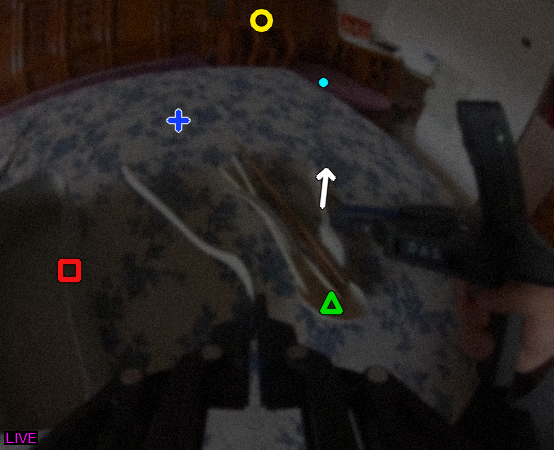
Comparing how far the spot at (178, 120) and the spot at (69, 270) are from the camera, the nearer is the spot at (69, 270).
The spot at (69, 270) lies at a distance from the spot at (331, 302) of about 7 in.
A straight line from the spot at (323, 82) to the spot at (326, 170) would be 32 in long.
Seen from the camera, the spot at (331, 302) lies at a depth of 7 in.
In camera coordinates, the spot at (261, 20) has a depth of 41 in.
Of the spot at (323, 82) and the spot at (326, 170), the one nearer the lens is the spot at (326, 170).
